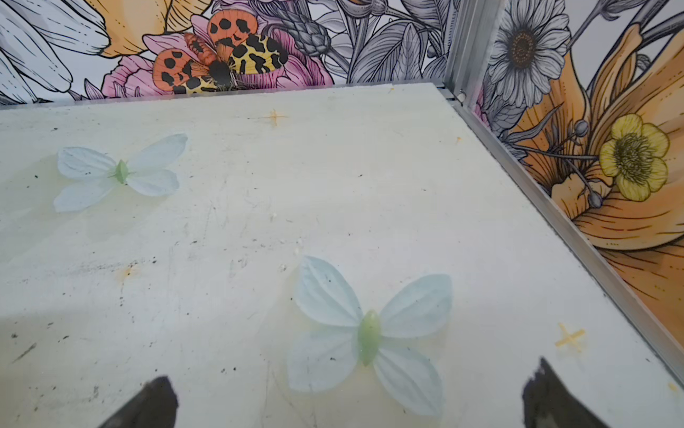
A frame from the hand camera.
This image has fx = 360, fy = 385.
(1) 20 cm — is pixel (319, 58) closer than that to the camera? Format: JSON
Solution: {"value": false}
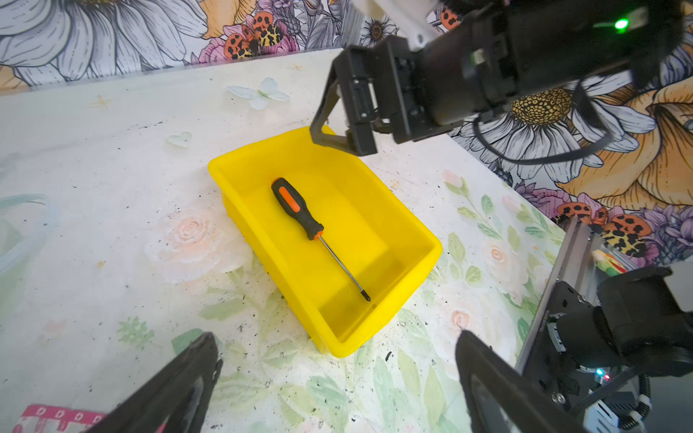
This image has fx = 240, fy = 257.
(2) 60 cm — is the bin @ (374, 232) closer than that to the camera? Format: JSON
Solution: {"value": true}
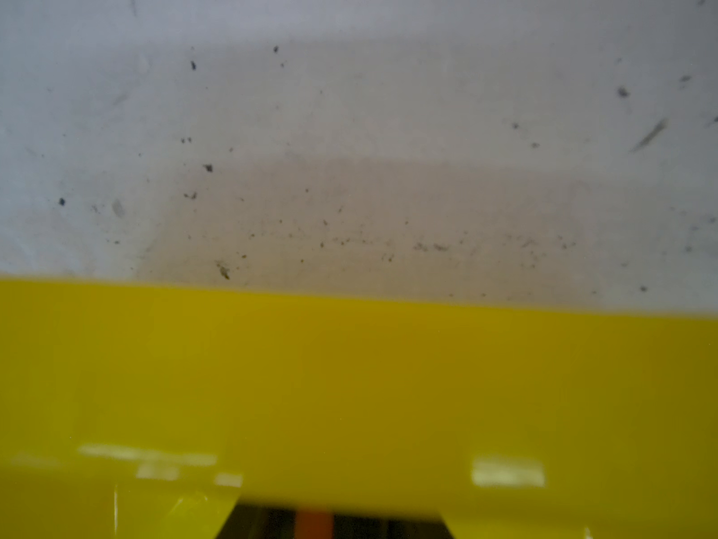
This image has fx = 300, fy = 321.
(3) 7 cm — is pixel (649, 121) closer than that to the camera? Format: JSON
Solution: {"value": false}
